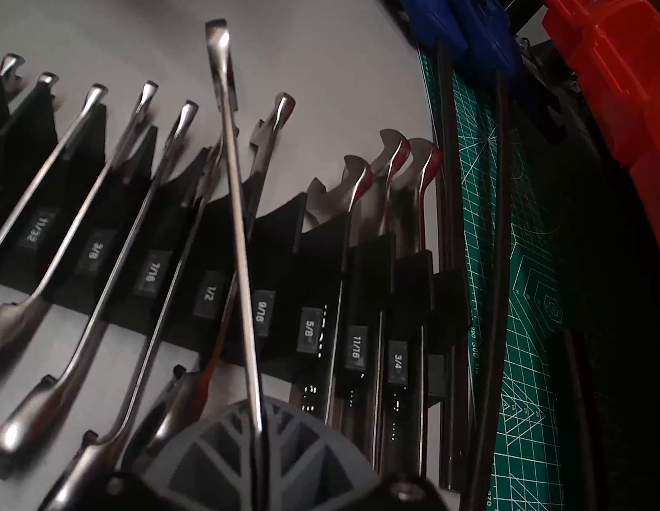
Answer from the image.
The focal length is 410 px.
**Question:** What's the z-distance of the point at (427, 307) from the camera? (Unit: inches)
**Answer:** 6.1 inches

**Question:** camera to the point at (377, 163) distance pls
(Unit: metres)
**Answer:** 0.205 metres

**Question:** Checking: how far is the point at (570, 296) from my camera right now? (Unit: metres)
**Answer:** 0.294 metres

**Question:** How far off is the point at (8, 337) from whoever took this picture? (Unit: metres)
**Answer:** 0.095 metres

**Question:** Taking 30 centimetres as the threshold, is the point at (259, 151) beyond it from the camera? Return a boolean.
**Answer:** False

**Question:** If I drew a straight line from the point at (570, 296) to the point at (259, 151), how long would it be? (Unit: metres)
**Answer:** 0.241 metres

